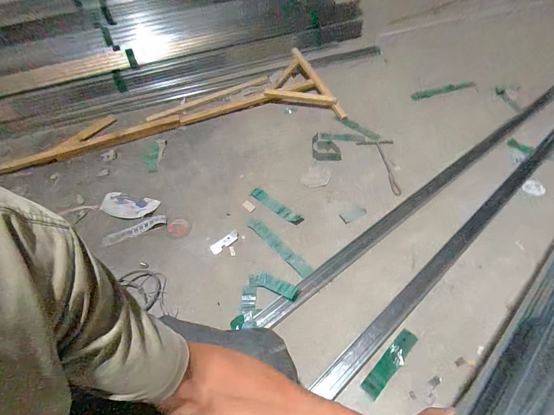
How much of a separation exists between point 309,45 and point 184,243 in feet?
4.938

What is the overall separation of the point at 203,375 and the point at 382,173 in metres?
0.937

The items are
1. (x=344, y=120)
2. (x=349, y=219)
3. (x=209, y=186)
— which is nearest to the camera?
(x=349, y=219)

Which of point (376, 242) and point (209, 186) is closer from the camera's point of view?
point (376, 242)

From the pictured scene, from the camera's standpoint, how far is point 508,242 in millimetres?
840

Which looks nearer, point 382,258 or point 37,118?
point 382,258

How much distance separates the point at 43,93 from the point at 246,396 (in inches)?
65.32

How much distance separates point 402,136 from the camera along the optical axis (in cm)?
136.9

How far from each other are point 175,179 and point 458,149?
1.301m

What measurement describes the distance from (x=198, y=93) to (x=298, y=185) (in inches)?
32.88

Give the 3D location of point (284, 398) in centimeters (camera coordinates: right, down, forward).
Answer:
(0.9, 22.2, 32.7)

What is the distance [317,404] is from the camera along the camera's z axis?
33.0 centimetres

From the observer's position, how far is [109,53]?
1497 millimetres

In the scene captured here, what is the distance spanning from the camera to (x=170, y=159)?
3.943 ft

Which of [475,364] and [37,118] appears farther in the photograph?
[37,118]

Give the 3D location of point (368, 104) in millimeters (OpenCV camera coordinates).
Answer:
(502, -566, 1555)

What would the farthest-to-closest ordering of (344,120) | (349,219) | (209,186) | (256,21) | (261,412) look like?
1. (256,21)
2. (344,120)
3. (209,186)
4. (349,219)
5. (261,412)

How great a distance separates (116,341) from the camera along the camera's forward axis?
233mm

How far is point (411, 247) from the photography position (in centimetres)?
85.2

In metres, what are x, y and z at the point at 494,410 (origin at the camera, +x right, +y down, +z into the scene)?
(0.460, 0.429, 0.596)

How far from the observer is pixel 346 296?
774 mm

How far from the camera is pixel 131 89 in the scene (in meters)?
1.508

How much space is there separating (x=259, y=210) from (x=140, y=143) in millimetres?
680
